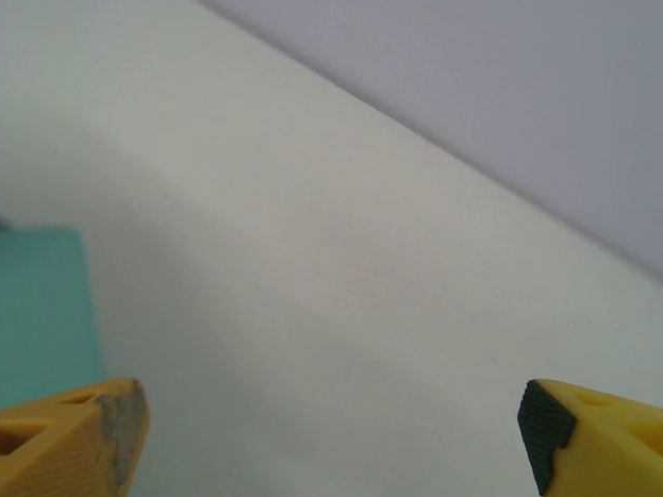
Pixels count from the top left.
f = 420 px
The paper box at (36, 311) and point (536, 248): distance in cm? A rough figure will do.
About 45 centimetres.
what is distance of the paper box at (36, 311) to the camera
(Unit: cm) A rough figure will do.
About 21 centimetres.
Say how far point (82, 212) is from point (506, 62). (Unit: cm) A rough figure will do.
About 42 centimetres.
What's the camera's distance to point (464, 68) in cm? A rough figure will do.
About 44 centimetres.
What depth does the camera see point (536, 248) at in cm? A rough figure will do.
About 46 centimetres.
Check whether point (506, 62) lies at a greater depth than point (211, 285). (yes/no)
Yes.
